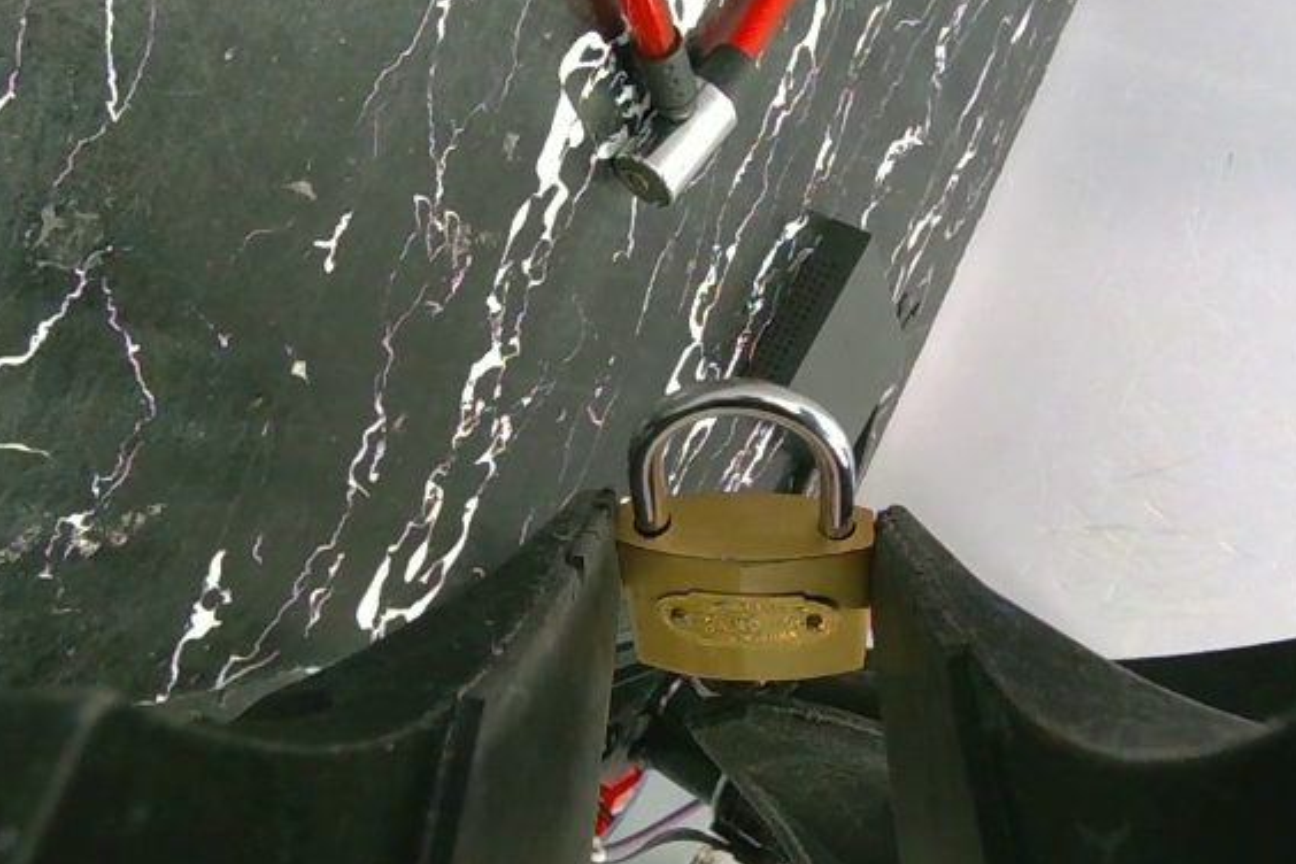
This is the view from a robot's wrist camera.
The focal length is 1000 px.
- With an aperture of 5 cm, is the gripper wide enough for the brass padlock?
= yes
- is the brass padlock down or up from the steel shackle in the frame
= down
